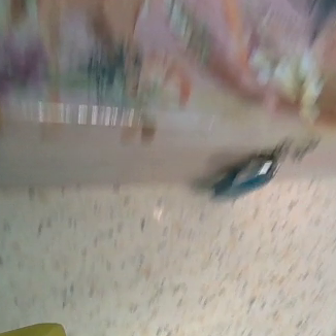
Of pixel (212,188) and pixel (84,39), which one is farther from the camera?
pixel (212,188)
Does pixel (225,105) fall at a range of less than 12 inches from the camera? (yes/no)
Yes
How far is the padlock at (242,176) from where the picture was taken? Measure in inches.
7.5
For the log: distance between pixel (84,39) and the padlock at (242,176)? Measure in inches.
3.8
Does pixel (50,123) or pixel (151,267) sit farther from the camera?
pixel (151,267)
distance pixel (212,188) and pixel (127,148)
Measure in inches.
3.6
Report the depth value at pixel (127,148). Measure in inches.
5.7
